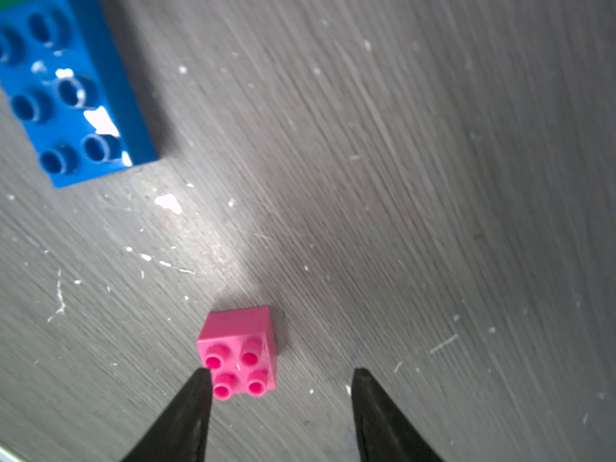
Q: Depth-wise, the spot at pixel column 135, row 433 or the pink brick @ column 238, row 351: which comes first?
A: The pink brick @ column 238, row 351 is closer to the camera.
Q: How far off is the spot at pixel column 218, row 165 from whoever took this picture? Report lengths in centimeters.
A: It's 11 cm away.
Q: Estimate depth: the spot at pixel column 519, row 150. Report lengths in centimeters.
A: It's 11 cm away.
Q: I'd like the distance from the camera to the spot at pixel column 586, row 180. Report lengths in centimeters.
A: The depth is 12 cm.
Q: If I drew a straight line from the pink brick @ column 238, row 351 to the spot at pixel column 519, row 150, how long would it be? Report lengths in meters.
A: Straight line: 0.14 m.
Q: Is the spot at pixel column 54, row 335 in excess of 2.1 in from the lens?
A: Yes.
